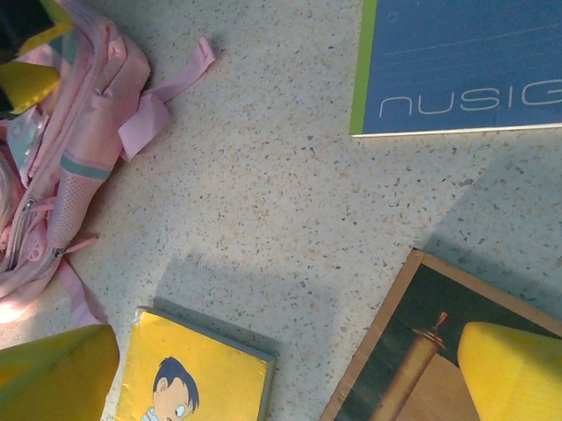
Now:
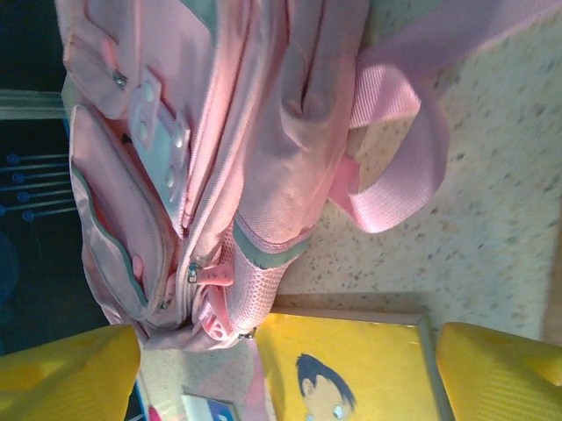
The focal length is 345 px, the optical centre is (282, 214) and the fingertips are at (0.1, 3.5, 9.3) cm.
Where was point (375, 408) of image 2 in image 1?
[212, 413]
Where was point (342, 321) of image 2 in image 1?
[216, 342]
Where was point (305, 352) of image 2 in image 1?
[173, 356]
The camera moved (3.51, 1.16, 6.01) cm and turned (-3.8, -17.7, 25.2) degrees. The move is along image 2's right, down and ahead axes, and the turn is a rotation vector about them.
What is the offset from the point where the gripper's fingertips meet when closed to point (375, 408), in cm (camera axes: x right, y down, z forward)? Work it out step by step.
Same point in image 1: (212, 413)
Lens distortion: small
Corrected for the turn = (212, 413) rotated by (3.8, 17.7, -25.2) degrees = (402, 376)
Parallax in y = 376 - 408 = -32 px
Pixels from centre = 376 - 214 = 162 px
Depth = (focal length * move down - pixels from centre * move ahead) / parallax = (345 * 1.16 - 162 * 6.01) / (-32) = (400.2 - 973.62) / (-32) = -573.42 / (-32) = 17.9 cm
Right of the camera ≈ 4.9 cm
Down from the camera ≈ 10.2 cm
From the fingertips = (right, down, depth) - fingertips = (4.9, 10.2, 17.9) - (0.1, 3.5, 9.3) = (4.8, 6.7, 8.6) cm
Between the fingers? no
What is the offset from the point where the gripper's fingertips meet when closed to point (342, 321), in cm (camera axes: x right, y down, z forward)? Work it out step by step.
Same point in image 1: (216, 342)
Lens distortion: small
Corrected for the turn = (216, 342) rotated by (3.8, 17.7, -25.2) degrees = (376, 311)
Parallax in x = 376 - 342 = 34 px
Pixels from centre = 376 - 282 = 94 px
Depth = (focal length * move right - pixels from centre * move ahead) / parallax = (345 * 3.51 - 94 * 6.01) / 34 = (1210.95 - 564.94) / 34 = 646.01 / 34 = 19.0 cm
Right of the camera = (x - centre x) * depth / focal length = (342 - 282) * 19.0 / 345 = 3.3 cm
Down from the camera = (y - centre y) * depth / focal length = (321 - 214) * 19.0 / 345 = 5.9 cm
From the fingertips = (right, down, depth) - fingertips = (3.3, 5.9, 19.0) - (0.1, 3.5, 9.3) = (3.2, 2.4, 9.7) cm
Between the fingers? no
